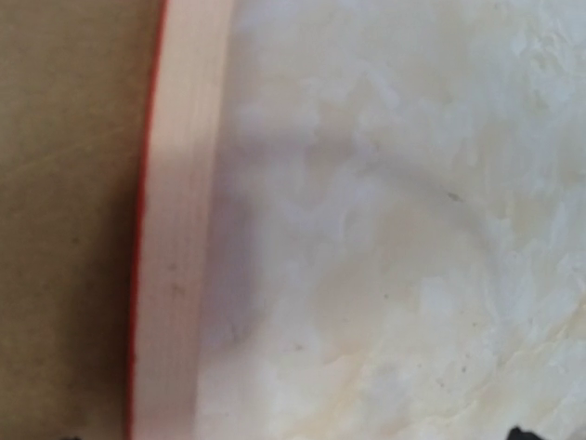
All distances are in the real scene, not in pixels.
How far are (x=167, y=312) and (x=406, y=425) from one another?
11.1 centimetres

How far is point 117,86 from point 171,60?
0.01 meters

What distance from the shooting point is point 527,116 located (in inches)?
7.33

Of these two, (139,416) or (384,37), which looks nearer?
(139,416)

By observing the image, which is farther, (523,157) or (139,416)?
(523,157)

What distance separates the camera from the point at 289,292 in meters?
0.14

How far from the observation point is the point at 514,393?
20.0 centimetres

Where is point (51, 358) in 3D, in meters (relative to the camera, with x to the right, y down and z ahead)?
(-0.057, 0.033, 0.103)

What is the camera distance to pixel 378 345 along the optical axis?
0.16 m

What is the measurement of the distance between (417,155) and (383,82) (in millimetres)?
28

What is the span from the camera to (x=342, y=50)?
0.470ft

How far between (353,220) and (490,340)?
0.294 feet

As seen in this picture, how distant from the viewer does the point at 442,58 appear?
162 millimetres

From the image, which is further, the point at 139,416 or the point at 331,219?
the point at 331,219

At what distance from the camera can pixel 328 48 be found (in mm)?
141

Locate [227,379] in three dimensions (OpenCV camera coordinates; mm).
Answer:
(-19, 47, 135)

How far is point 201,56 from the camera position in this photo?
10.6cm
